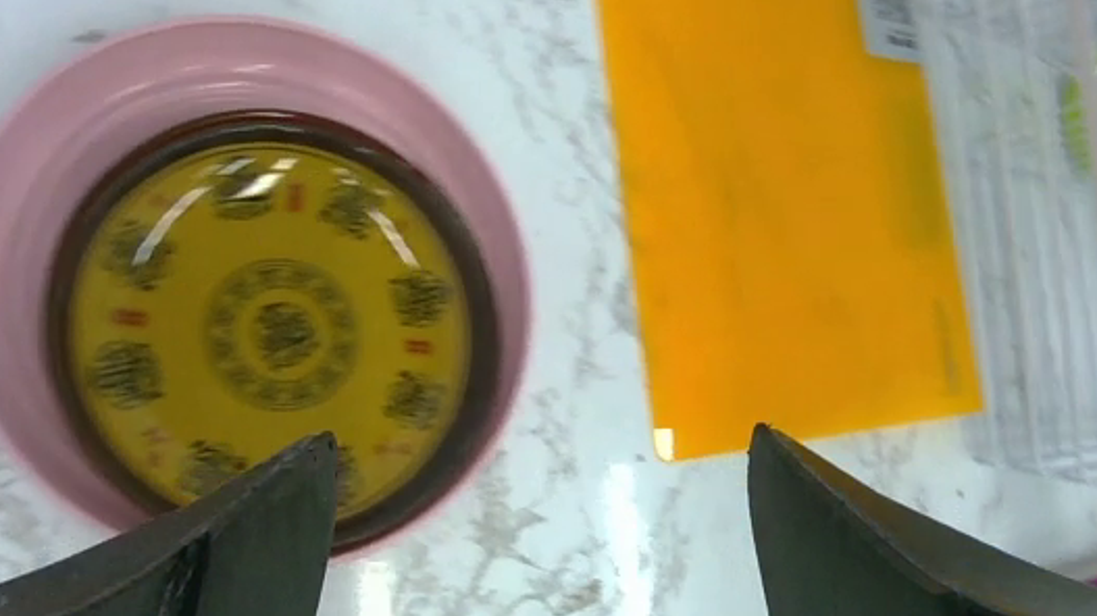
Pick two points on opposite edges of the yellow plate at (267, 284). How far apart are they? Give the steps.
Real size ≈ 15.6 cm
Edge pixels: (55, 279), (496, 367)
Size in the image = sqrt((496 - 55)^2 + (367 - 279)^2) = 450 px
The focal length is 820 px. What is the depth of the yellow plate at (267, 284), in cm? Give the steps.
Depth = focal length * real size / size in the image = 820 * 15.6 / 450 = 28.4 cm
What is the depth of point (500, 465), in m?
0.350
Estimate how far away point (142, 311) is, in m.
0.270
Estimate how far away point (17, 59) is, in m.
0.278
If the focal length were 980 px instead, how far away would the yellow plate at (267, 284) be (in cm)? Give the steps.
Depth = focal length * real size / size in the image = 980 * 15.6 / 450 = 34.0 cm
